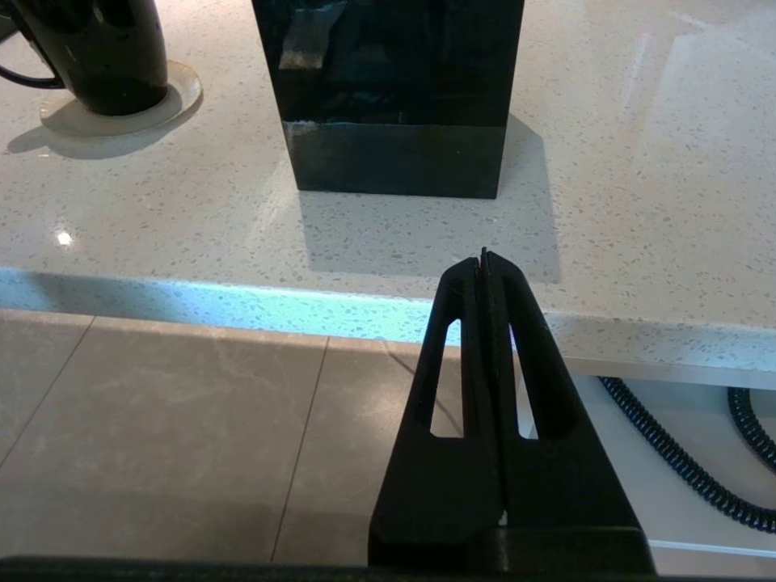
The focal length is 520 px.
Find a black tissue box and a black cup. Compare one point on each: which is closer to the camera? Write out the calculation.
Black tissue box: at (392, 89), depth ≈ 27.4 cm
Black cup: at (92, 53), depth ≈ 34.7 cm
Depths: 27.4 < 34.7
Answer: black tissue box
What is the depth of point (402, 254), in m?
0.291
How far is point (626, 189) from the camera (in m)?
0.324
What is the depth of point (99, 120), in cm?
37.9
